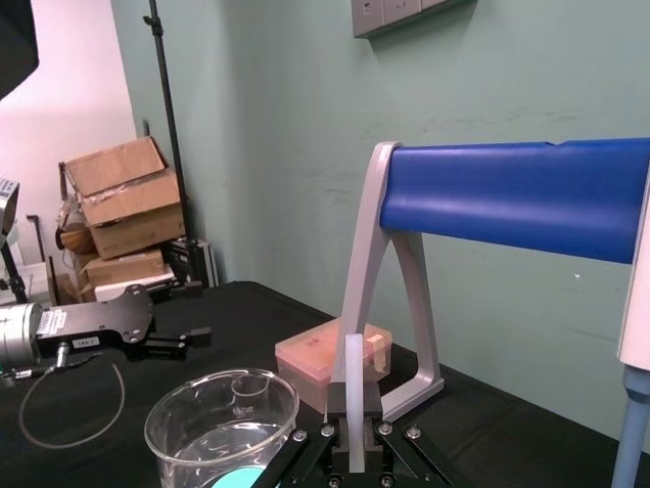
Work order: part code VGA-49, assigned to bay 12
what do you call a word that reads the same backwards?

A palindrome

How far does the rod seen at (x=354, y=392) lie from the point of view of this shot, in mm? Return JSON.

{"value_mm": 154}

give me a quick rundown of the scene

A black-covered table stands against a green wall, with a clear glass container, a pinkish plastic box and a stand holding a blue horizontal piece. A robot arm with a gripper reaches in from the left, and another gripper shows at the bottom edge. Cardboard boxes are piled up in the back corner.

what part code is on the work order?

The part code is VGA-49.

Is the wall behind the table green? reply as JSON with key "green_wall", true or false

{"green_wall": true}

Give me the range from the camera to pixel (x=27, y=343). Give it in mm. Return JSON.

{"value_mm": 344}

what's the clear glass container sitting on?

It's sitting on the black-covered table.

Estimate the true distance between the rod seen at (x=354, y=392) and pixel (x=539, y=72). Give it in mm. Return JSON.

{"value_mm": 622}

